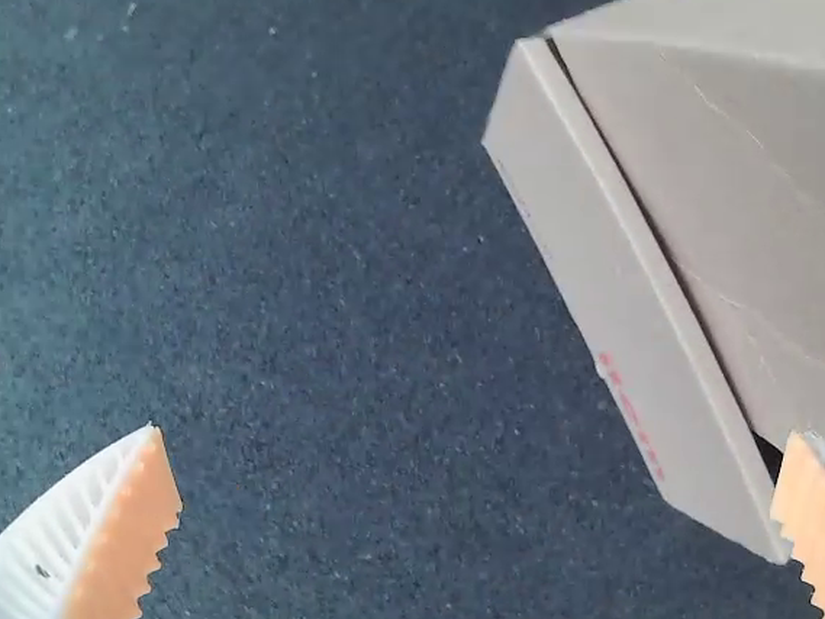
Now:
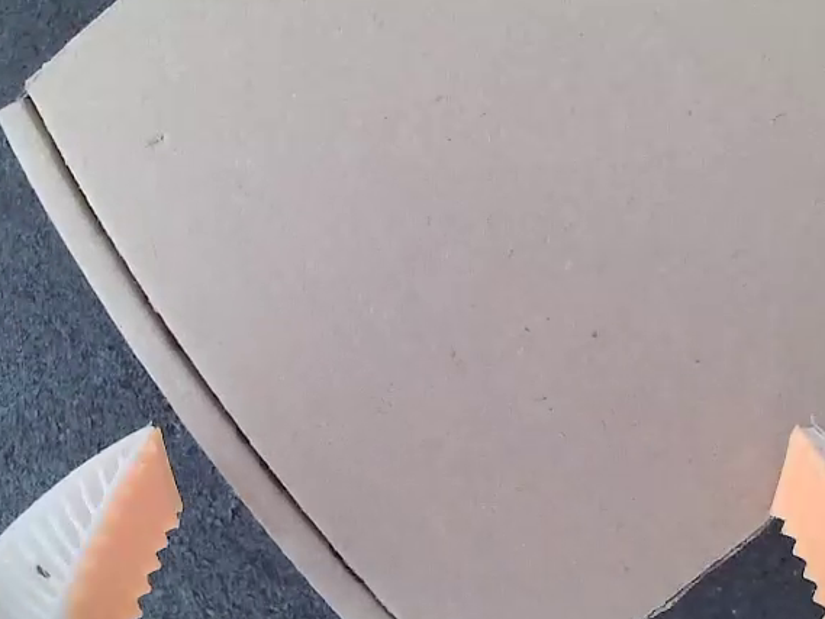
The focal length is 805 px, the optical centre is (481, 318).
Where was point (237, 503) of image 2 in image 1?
[496, 431]
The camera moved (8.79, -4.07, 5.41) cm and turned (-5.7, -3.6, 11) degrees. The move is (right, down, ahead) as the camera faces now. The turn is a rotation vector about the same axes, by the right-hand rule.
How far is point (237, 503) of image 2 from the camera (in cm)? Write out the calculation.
Same point in image 1: (496, 431)
Lens distortion: too large to triangulate
Depth ≈ 19.5 cm
